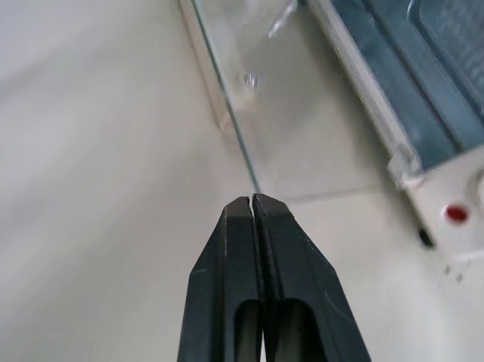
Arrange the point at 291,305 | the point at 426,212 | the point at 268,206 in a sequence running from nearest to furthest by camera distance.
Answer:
1. the point at 291,305
2. the point at 268,206
3. the point at 426,212

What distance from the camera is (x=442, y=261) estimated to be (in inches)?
9.94

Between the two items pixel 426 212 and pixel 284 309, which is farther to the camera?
pixel 426 212

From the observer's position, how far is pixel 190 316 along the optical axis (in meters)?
0.058

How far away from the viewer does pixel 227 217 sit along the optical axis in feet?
0.257

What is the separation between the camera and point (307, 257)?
6.6cm

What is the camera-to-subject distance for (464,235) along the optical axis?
204 millimetres

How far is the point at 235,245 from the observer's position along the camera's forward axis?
0.069 m

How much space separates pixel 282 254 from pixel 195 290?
0.066 feet

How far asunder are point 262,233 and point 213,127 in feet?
0.471

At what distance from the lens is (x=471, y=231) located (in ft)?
0.653

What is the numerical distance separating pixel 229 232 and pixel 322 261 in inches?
0.89

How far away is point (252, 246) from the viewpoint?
0.069 metres

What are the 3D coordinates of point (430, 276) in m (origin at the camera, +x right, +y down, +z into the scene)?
(0.156, 0.078, 0.239)

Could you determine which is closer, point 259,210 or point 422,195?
point 259,210

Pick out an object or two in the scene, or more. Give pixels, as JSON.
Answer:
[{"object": "open door", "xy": [249, 90]}]

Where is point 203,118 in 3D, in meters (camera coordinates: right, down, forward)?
(-0.024, -0.043, 0.205)

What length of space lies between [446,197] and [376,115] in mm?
78
